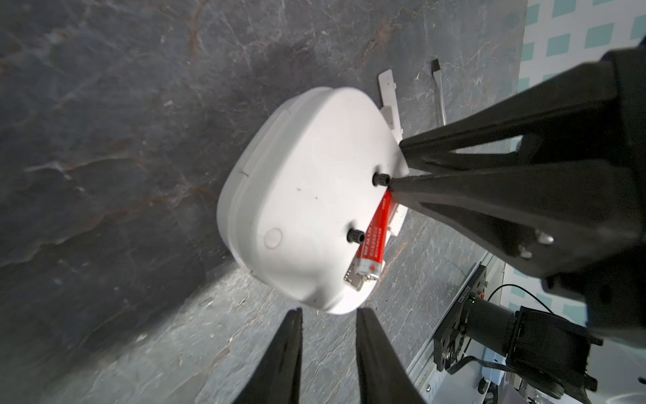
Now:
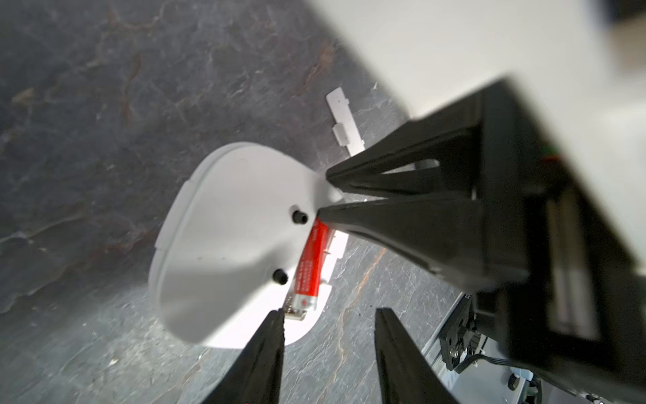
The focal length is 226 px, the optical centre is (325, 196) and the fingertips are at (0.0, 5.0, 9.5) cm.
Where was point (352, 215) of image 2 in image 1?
[444, 183]
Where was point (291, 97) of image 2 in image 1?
[349, 69]
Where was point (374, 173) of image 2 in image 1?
[457, 147]
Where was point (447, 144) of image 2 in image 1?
[567, 118]
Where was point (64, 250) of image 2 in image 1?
[105, 194]
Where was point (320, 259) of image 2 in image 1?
[385, 230]
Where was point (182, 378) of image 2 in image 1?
[210, 362]
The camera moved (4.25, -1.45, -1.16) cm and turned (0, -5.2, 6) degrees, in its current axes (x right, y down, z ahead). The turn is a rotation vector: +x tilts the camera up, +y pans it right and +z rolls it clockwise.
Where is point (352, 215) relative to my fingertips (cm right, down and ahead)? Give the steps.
Match in image 1: (444, 183)
Lens distortion: small
With the camera's turn undone = (444, 183) rotated by (0, 5.2, -6) degrees = (469, 168)
Parallax in x = 469 - 352 = 117 px
Pixels from centre = 469 - 325 = 144 px
Depth = (focal length * move right - pixels from centre * move ahead) / parallax = (226 * 4.25 - 144 * (-1.16)) / 117 = (960.5 - (-167.04)) / 117 = 1127.54 / 117 = 9.6 cm
Right of the camera = (x - centre x) * depth / focal length = (352 - 325) * 9.6 / 226 = 1.1 cm
Down from the camera = (y - centre y) * depth / focal length = (215 - 196) * 9.6 / 226 = 0.8 cm
From the fingertips = (right, down, depth) - fingertips = (1.1, 0.8, 9.6) - (0.0, 5.0, 9.5) = (1.1, -4.2, 0.1) cm
Would closing now pinch that exact spot? no
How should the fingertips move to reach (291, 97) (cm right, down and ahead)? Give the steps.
Match in image 1: (349, 69)
Lens distortion: small
With the camera's turn undone = (349, 69) rotated by (0, 5.2, -6) degrees = (356, 65)
Parallax in x = 356 - 291 = 65 px
Pixels from centre = 356 - 325 = 31 px
Depth = (focal length * move right - pixels from centre * move ahead) / parallax = (226 * 4.25 - 31 * (-1.16)) / 65 = (960.5 - (-35.96)) / 65 = 996.46 / 65 = 15.3 cm
Right of the camera ~ -2.3 cm
Down from the camera ~ -6.2 cm
From the fingertips = (right, down, depth) - fingertips = (-2.3, -6.2, 15.3) - (0.0, 5.0, 9.5) = (-2.3, -11.2, 5.8) cm
Would closing now pinch that exact spot? no
